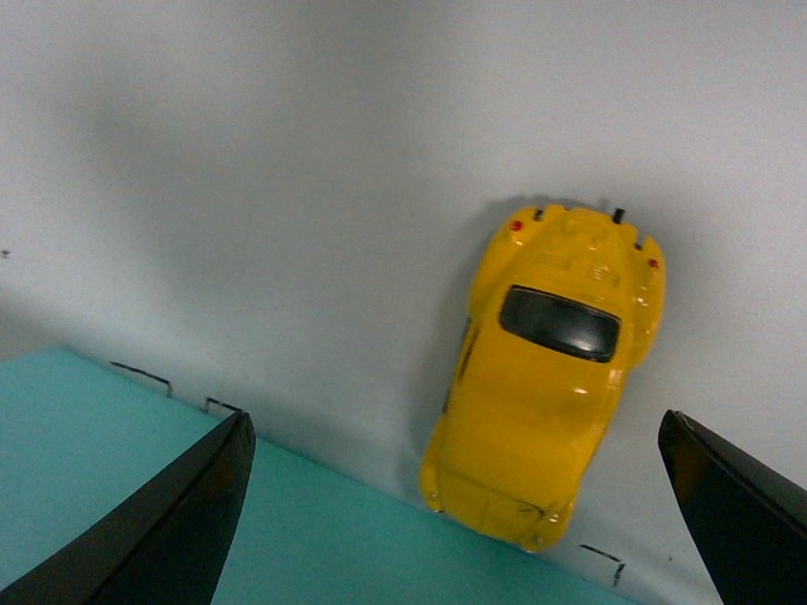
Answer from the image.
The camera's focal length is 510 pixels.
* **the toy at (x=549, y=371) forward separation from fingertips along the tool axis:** 1.0 cm.
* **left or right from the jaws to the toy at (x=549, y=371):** Right.
